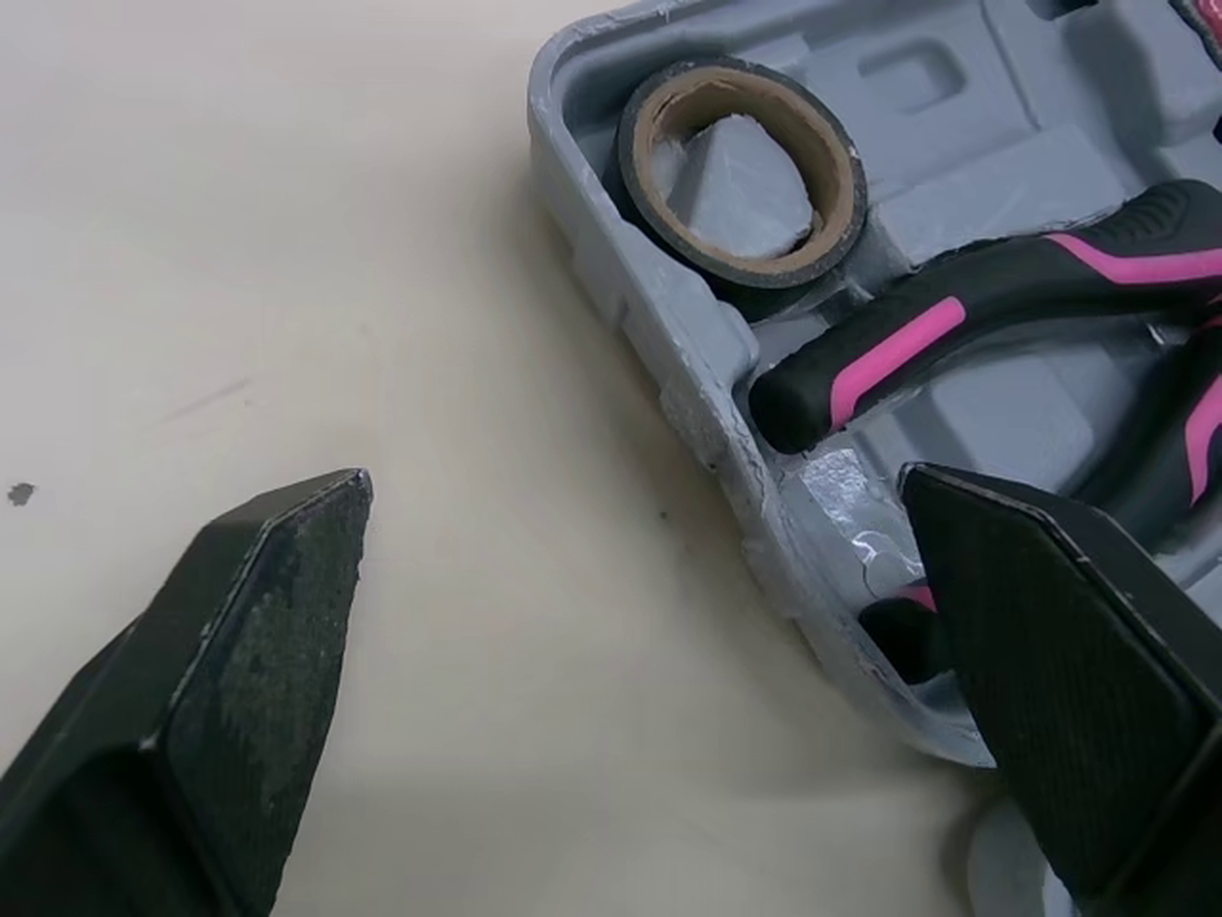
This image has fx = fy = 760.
What gripper opening do I need for the black tape roll? Roughly is fine.
41 mm
I'd like the distance from the camera to the grey plastic tool case. Roughly is fine.
138 mm
Quick one: depth of the black tape roll? Roughly is fine.
117 mm
